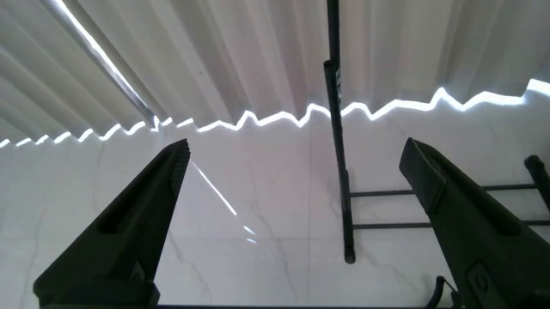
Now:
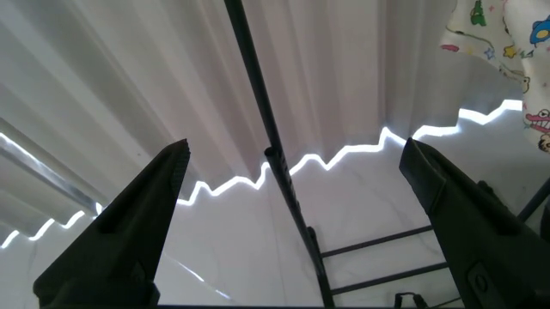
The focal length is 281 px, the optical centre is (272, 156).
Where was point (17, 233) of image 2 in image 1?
[91, 131]
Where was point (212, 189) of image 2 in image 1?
[259, 119]
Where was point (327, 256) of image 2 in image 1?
[356, 196]
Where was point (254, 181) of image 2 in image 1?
[298, 119]
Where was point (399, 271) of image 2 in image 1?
[421, 221]
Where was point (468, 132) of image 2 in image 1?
[535, 105]
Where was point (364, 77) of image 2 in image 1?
[433, 27]
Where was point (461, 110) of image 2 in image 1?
[531, 80]
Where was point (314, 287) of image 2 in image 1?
[337, 220]
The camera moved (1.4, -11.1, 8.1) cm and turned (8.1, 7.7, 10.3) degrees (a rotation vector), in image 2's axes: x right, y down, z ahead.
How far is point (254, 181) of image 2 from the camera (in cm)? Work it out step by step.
In image 1: (298, 119)
Lens distortion: small
Without the rotation = (298, 119) rotated by (-8.1, -7.7, -10.3) degrees = (257, 158)
Disparity in y = 158 - 181 = -23 px
Pixels from centre = 158 - 156 = 2 px
Depth = (focal length · move down - pixels from centre · move ahead) / disparity = (281 · (-11.1) - 2 · 8.1) / (-23) = (-3119.1 - 16.2) / (-23) = -3135.3 / (-23) = 136.3 cm
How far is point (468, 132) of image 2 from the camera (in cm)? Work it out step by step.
In image 1: (535, 105)
Lens distortion: too large to triangulate
Estimated depth ≈ 126.5 cm
